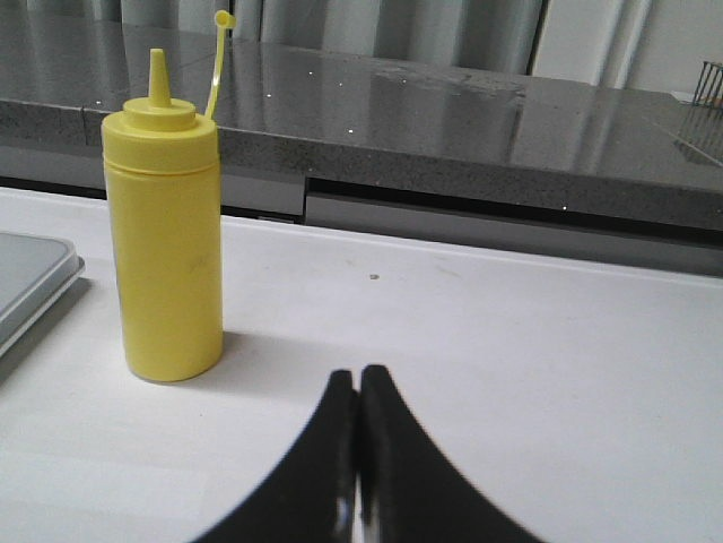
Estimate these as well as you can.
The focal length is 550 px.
the yellow bottle at (162, 166) offset left or right (millimeters; count right as positive) = -107
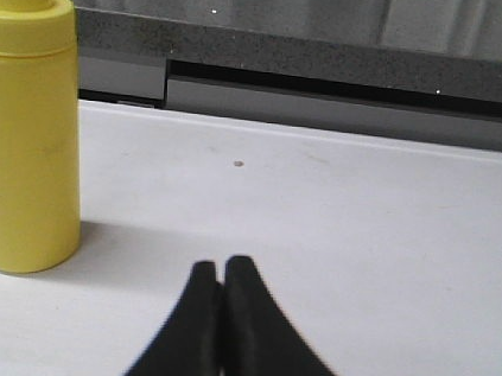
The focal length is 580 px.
the yellow bottle at (16, 27) offset left or right (millimeters; use signs: + is right) = -107
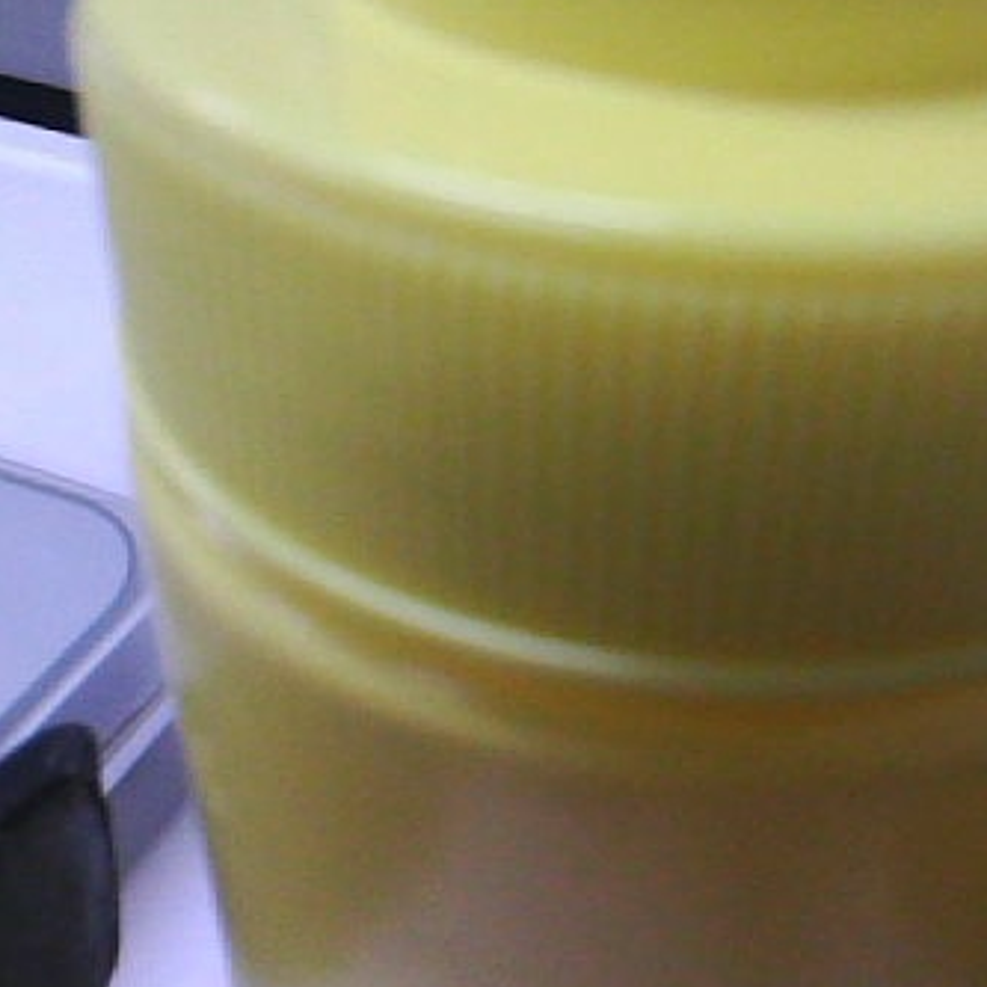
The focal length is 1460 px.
the yellow bottle at (739, 220) offset left or right (millimeters; use signs: + is right) = +3
